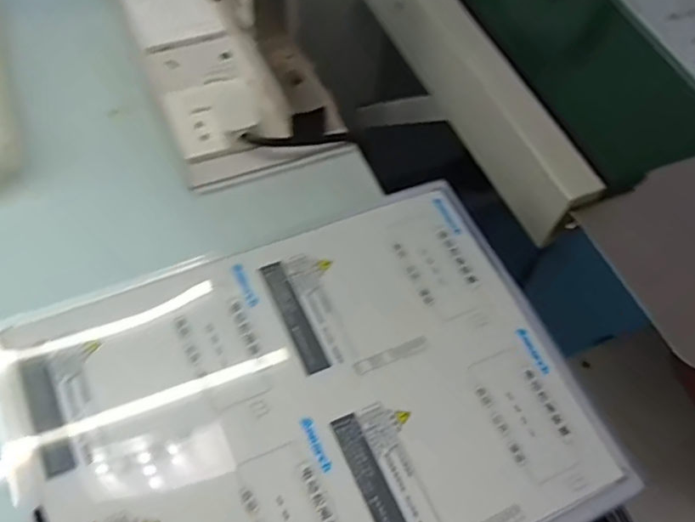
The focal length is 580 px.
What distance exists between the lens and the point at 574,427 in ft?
1.351

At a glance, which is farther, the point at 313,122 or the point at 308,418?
the point at 313,122

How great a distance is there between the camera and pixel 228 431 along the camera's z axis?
1.247ft

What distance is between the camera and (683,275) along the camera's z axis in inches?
25.56

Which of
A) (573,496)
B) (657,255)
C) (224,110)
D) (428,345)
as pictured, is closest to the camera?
(573,496)

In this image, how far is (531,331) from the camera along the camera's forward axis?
0.448 meters

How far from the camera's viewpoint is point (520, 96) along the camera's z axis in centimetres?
58.5

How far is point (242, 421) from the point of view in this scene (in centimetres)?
38.4

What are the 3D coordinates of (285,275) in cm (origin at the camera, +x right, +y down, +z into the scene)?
(-4.9, 1.2, 45.2)

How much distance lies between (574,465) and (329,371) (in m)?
0.185

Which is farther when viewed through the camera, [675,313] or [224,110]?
[675,313]

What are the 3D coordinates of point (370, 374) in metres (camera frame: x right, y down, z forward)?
(0.016, 0.084, 0.418)

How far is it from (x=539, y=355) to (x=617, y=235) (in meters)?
0.304

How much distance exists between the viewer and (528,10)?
4.272 feet

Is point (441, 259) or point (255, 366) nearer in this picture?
point (255, 366)

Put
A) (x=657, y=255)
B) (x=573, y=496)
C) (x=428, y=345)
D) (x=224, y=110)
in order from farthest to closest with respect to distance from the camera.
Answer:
(x=657, y=255) > (x=224, y=110) > (x=428, y=345) > (x=573, y=496)

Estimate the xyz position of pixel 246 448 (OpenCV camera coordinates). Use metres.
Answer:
(-0.068, 0.126, 0.376)

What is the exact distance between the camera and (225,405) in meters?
0.388

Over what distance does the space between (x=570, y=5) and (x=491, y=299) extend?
0.981m

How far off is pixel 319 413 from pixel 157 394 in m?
0.113

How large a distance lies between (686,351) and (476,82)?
0.412m

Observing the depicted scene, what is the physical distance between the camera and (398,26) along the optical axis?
71.8 cm

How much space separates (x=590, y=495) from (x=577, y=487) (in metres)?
0.010
